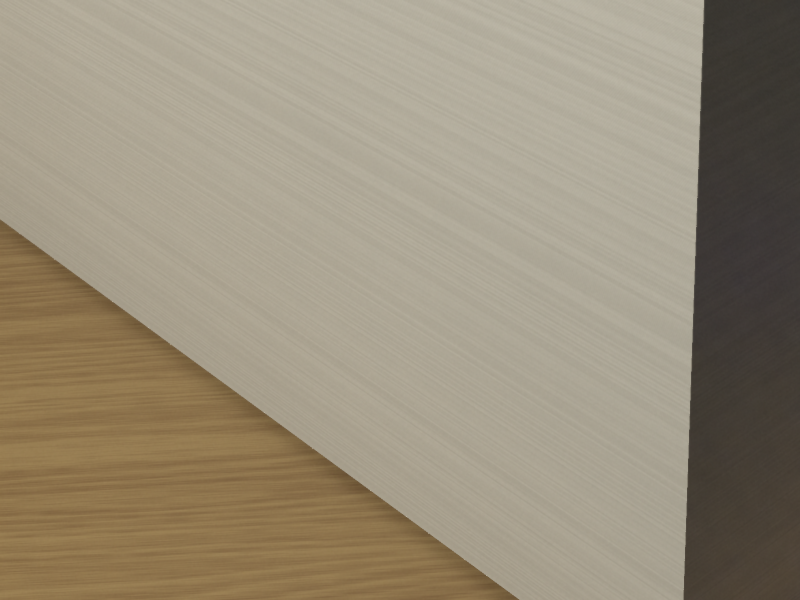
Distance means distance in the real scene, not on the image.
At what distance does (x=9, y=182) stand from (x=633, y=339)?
0.805 feet

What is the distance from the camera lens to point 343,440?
43.4 centimetres

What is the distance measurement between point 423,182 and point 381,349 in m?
0.053

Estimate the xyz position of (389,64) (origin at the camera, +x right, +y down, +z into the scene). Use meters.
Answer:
(-0.002, -0.044, 0.354)

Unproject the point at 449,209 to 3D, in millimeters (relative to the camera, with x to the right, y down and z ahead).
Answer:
(9, -17, 360)

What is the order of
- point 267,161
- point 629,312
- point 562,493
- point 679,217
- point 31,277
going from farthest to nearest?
point 31,277, point 267,161, point 562,493, point 629,312, point 679,217

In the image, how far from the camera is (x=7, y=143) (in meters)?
0.512

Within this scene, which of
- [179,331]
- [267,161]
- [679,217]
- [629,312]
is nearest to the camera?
[679,217]

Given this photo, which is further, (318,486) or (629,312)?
(318,486)

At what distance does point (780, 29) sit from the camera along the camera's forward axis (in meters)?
0.299

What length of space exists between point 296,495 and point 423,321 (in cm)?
7.4

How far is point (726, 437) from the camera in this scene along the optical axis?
34.1 cm

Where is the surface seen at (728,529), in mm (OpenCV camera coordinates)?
(62, 43, 356)

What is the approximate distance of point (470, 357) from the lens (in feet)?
1.235

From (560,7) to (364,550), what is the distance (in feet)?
0.517

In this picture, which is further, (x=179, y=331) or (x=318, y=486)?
(x=179, y=331)

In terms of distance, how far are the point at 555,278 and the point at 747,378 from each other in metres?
0.039

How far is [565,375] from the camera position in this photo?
0.353 meters

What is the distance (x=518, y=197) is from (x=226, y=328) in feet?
0.442

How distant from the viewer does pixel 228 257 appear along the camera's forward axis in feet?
1.442

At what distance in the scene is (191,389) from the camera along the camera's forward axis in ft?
1.554

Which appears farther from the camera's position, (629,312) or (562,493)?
(562,493)

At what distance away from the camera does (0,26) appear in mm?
483
